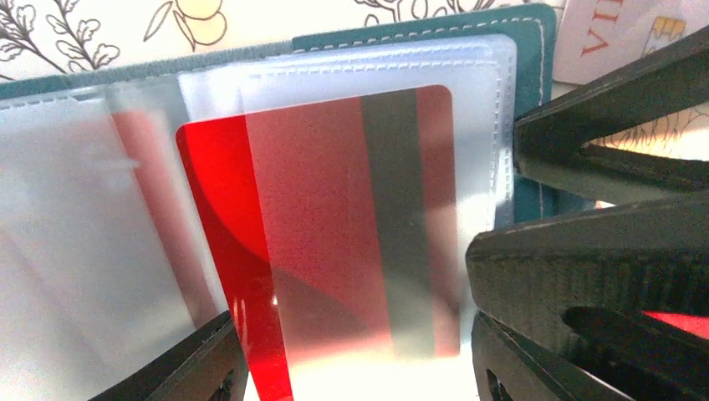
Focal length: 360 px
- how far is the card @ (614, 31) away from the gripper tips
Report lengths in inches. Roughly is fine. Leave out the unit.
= 4
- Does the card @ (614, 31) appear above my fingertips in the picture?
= yes
